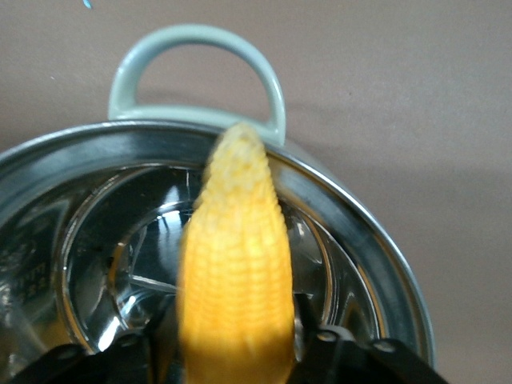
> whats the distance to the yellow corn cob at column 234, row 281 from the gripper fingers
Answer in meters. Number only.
0.050
